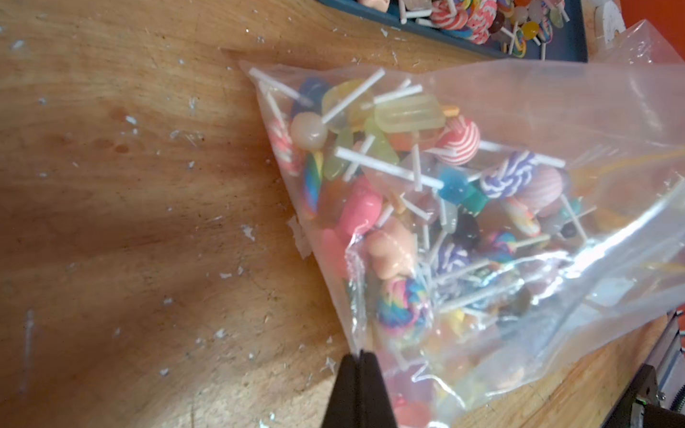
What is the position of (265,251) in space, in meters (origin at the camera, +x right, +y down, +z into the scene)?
(-0.033, 0.015, 0.144)

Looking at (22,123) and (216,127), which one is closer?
(22,123)

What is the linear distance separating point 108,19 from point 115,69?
0.67 inches

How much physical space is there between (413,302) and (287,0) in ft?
0.47

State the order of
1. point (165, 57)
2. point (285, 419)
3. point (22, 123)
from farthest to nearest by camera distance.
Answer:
point (285, 419)
point (165, 57)
point (22, 123)

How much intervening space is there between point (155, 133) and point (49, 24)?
43 mm

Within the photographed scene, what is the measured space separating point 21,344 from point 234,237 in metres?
0.07

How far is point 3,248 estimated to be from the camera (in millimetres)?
100

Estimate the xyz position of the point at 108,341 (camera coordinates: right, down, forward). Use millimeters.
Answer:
(-77, 39, 114)

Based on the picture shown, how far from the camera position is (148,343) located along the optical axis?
0.393 feet

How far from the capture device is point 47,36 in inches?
4.10

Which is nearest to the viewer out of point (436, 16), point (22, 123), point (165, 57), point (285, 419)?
point (22, 123)

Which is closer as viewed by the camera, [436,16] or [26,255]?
[26,255]

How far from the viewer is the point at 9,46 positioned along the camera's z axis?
9.9cm

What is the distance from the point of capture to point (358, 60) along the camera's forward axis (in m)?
0.18

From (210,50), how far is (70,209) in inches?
2.94

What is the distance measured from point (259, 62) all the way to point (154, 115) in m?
0.05

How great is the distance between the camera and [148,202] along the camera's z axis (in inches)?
4.71

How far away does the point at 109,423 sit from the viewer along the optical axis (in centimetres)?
11.4

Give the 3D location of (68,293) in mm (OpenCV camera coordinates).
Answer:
(-87, 23, 108)

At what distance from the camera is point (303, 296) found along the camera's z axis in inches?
6.08

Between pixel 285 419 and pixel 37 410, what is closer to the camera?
pixel 37 410

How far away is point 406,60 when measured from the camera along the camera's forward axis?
0.647ft
